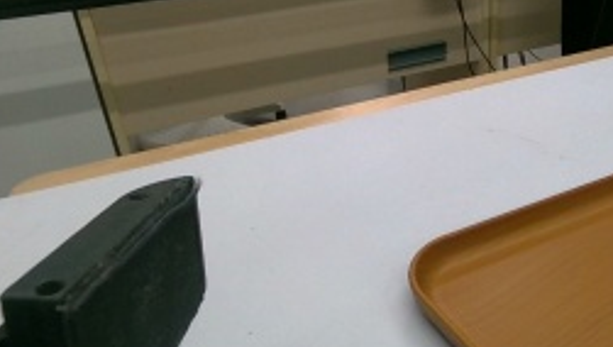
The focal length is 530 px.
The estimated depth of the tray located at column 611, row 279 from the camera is 221 mm.
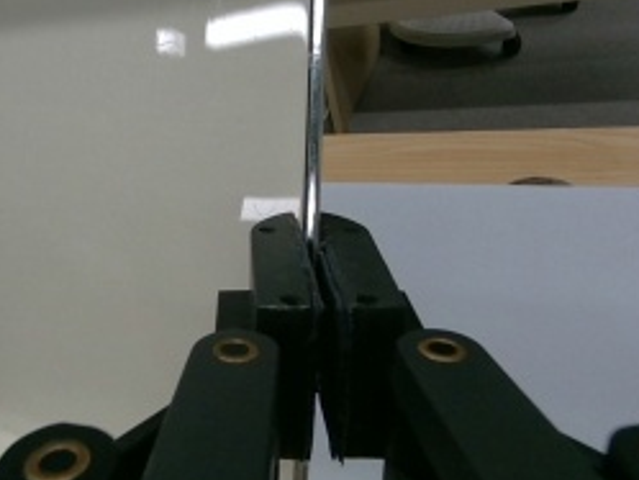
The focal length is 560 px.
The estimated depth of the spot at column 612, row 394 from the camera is 245 mm.
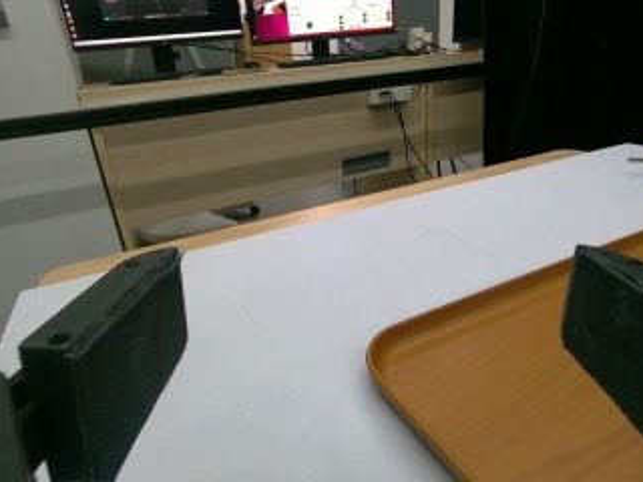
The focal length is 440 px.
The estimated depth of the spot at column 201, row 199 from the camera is 1449 mm.
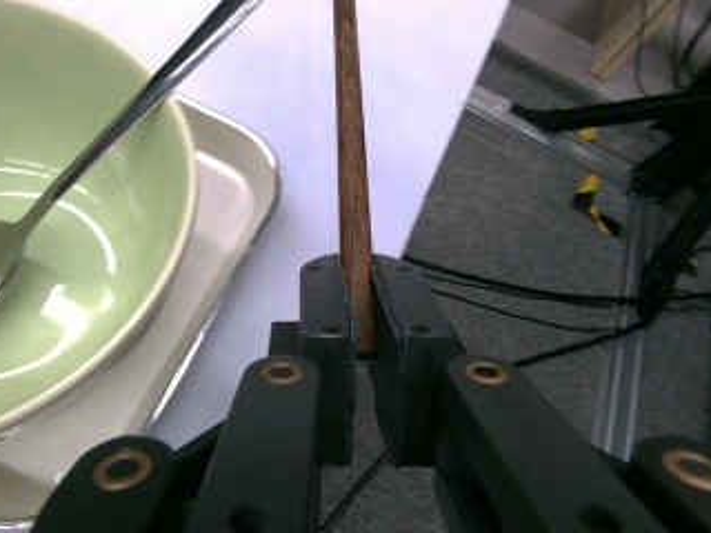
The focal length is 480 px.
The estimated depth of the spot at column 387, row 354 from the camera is 84 mm.
